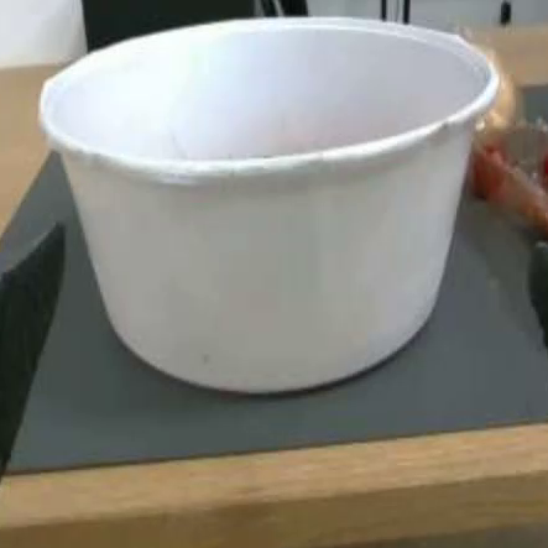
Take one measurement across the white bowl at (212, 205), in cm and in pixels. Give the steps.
True size: about 17.2 cm
Edge pixels: (77, 205), (457, 205)
Size in pixels = 457 - 77 = 380 px
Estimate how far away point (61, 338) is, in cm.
32.7
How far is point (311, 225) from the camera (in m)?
0.236
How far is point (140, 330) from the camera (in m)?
0.282
